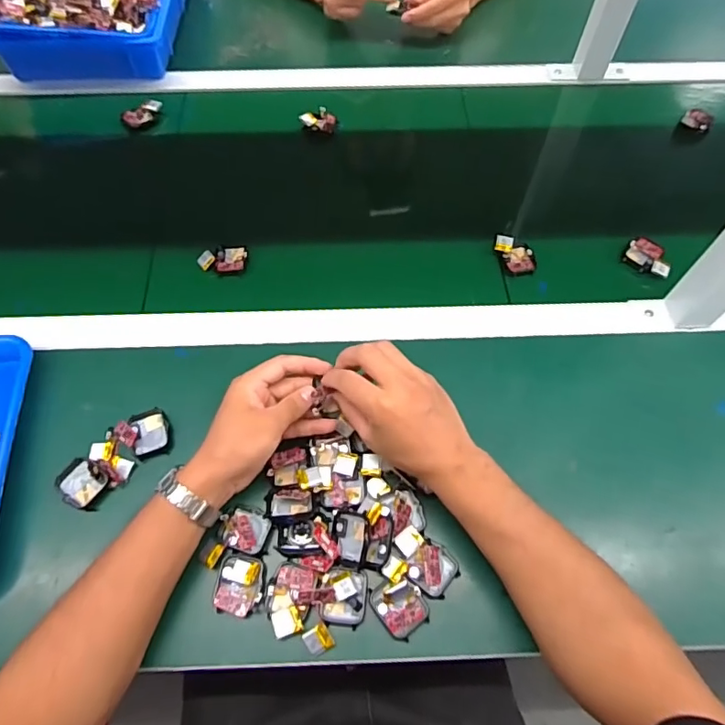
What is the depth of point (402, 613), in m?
0.420
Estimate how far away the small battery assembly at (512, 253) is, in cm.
60.6
